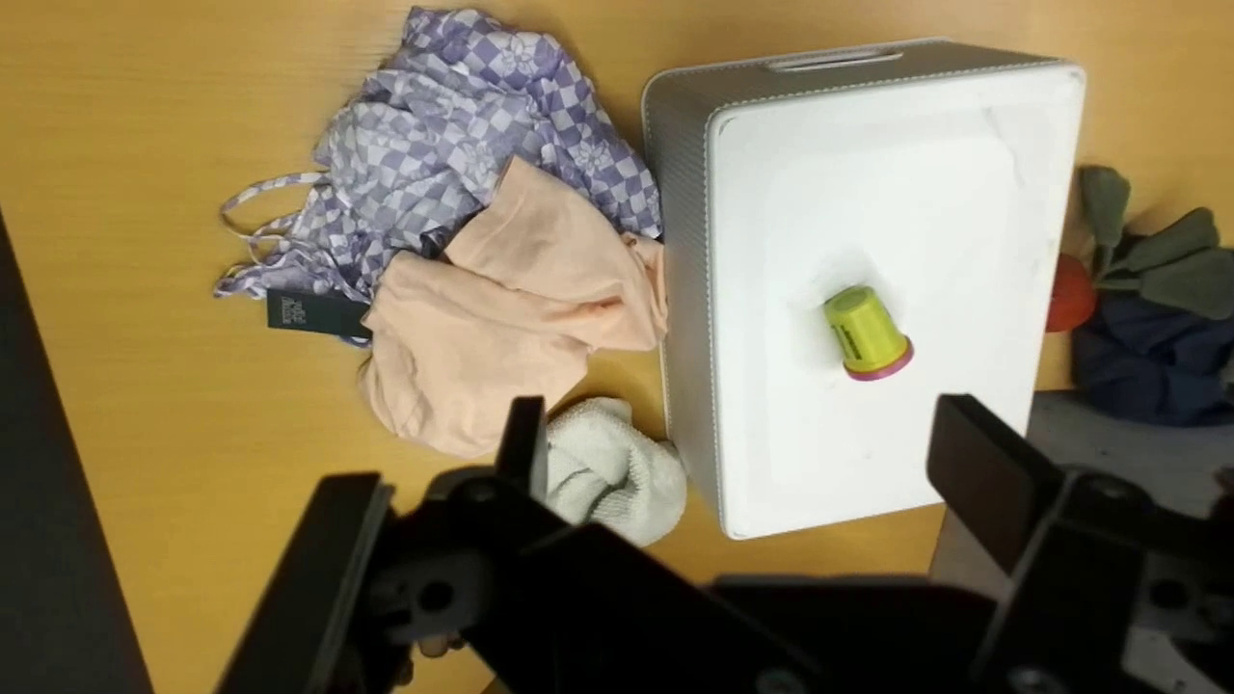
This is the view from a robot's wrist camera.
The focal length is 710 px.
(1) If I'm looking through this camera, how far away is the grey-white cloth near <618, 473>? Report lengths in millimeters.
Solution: 680 mm.
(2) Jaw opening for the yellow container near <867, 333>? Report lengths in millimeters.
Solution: 40 mm.
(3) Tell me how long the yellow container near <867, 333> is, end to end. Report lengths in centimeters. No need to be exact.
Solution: 7 cm.
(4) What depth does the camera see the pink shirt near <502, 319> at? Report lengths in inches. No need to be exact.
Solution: 22 in.
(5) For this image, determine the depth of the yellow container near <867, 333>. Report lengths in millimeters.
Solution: 485 mm.
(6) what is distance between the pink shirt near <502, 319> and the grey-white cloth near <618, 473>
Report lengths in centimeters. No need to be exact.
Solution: 21 cm.
